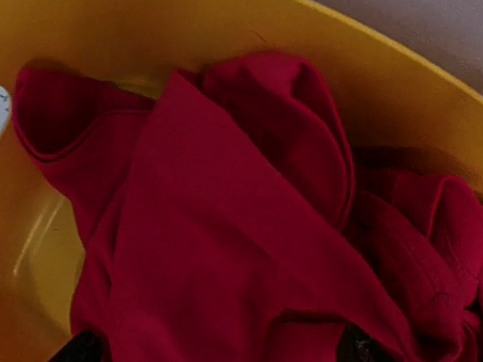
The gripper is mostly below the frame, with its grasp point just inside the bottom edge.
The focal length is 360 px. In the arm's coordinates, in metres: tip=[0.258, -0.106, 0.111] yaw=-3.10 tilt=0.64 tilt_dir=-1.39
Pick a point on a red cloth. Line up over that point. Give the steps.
Red cloth: pixel (234, 237)
Spot straight below the gripper: (226, 322)
Error right in the picture ≈ 0.004 m
Error up in the picture ≈ 0.031 m
Picture right, in the arm's axes = (cos(yaw), sin(yaw)) = (cos(-3.10), sin(-3.10)) = (-0.999, -0.042)
Picture up, in the arm's axes = (-sin(yaw), cos(yaw)) = (0.042, -0.999)
Move = error right × picture right + error up × picture up = 0.004 × (-0.999, -0.042) + 0.031 × (0.042, -0.999) = (-0.003, -0.031) m
Goal = tip + move = (0.258, -0.106) + (-0.003, -0.031) = (0.255, -0.137) m
Distance to move = √((-0.003)² + (-0.031)²) = 0.031 m
Lined up before the move (within 0.02 m)? 0.031 ≥ 0.02, so no
